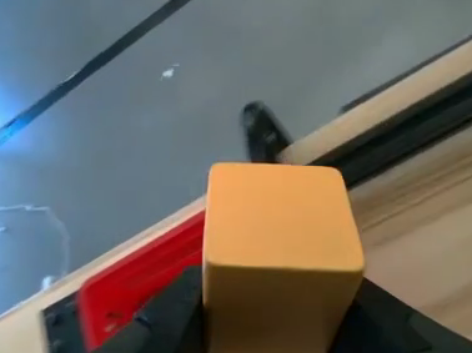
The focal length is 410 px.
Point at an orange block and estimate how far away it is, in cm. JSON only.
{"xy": [281, 242], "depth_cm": 7.8}
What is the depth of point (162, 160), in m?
1.405
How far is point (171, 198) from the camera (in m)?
1.340
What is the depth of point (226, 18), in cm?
146.5
